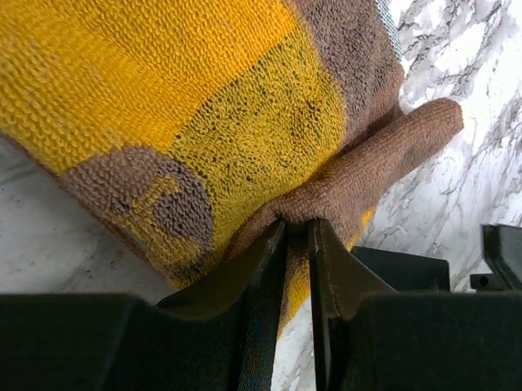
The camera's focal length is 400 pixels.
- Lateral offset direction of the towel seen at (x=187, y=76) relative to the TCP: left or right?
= left
